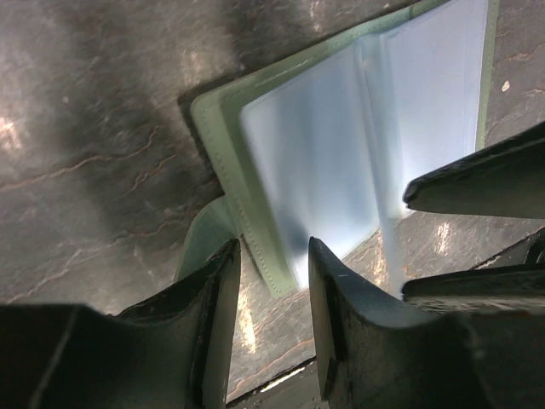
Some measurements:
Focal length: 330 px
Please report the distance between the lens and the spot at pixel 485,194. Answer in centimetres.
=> I'd estimate 11.1 cm.
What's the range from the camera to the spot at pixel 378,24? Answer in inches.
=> 5.5 in, roughly.
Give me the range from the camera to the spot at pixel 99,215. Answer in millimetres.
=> 118 mm from the camera.
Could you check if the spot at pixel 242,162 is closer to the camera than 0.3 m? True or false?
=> true
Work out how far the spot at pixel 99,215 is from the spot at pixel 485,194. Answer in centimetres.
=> Straight line: 13.3 cm.
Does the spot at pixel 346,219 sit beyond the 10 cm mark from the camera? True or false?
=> true
